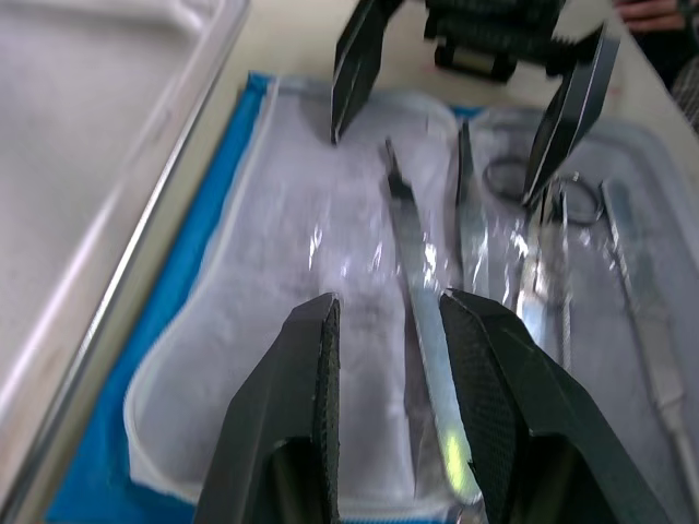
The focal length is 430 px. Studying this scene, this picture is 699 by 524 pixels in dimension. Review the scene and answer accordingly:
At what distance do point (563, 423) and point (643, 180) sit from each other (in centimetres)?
14.3

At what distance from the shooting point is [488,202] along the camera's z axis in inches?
5.80

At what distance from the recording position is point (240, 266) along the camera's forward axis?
123 mm

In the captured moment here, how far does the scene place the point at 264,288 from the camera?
120 millimetres

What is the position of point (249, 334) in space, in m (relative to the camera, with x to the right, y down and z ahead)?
(-0.026, 0.019, 0.112)

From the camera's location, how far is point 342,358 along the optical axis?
10.9cm

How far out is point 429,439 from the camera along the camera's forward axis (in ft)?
0.327

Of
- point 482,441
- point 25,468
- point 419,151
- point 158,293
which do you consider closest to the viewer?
point 482,441

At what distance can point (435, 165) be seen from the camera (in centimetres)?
15.6

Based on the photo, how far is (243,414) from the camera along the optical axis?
2.45 inches

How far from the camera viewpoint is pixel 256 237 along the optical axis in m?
0.129

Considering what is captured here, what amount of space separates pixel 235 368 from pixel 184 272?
0.118 ft

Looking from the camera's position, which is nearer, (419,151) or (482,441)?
(482,441)

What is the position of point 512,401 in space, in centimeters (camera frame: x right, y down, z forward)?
(2.3, 2.0, 6.2)

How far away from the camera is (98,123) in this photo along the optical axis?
165 mm

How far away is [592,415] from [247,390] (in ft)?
0.165

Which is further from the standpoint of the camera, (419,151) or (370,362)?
(419,151)

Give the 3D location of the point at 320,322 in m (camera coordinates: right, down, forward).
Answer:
(-0.006, 0.012, 0.081)

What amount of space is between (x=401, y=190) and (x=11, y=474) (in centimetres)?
12.7

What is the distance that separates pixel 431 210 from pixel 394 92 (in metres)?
0.065

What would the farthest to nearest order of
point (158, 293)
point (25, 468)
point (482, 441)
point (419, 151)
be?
point (419, 151), point (158, 293), point (25, 468), point (482, 441)

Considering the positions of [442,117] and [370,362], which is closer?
[370,362]

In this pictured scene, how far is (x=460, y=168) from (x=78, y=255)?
0.426 feet
